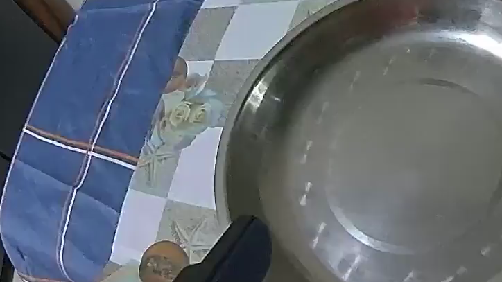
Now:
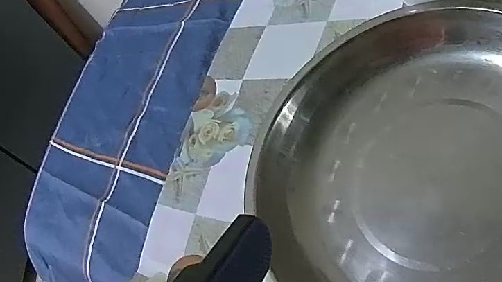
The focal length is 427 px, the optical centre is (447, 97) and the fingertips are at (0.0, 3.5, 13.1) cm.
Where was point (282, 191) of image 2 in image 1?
[254, 174]
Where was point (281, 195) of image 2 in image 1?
[252, 178]
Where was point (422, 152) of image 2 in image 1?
[396, 133]
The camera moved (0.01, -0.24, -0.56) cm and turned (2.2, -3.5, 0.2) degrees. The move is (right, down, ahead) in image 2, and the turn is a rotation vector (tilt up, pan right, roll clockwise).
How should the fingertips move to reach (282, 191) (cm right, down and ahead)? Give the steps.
Same point in image 1: (254, 174)
Lens distortion: too large to triangulate
Estimated depth: about 25.4 cm
Right of the camera: about -10.6 cm
Down from the camera: about 6.0 cm
From the fingertips = (right, down, depth) - fingertips = (-10.6, 6.0, 25.4) - (0.0, 3.5, 13.1) = (-10.6, 2.5, 12.3) cm
Between the fingers? no
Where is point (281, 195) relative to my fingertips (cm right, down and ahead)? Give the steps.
Same point in image 1: (252, 178)
Lens distortion: too large to triangulate
Estimated depth: about 25.1 cm
Right of the camera: about -10.6 cm
Down from the camera: about 6.2 cm
From the fingertips = (right, down, depth) - fingertips = (-10.6, 6.2, 25.1) - (0.0, 3.5, 13.1) = (-10.6, 2.7, 12.0) cm
Between the fingers? no
